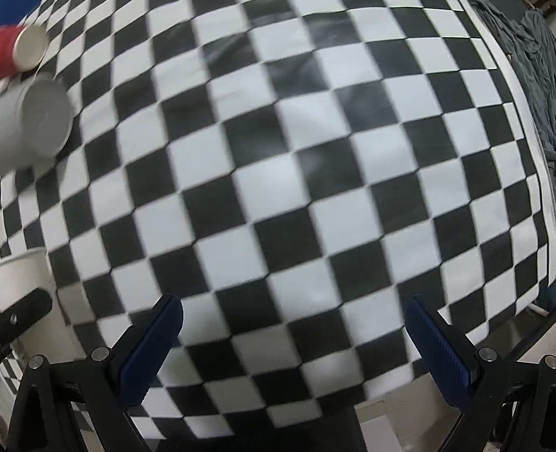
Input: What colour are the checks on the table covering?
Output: The checks are black and white.
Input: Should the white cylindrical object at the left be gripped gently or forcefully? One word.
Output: Gently
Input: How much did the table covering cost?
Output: I can't tell its price from the photo.
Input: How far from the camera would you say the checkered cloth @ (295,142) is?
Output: Somewhere near 0.203 m.
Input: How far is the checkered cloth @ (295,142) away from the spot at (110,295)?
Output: About 0.219 m, straight-line.
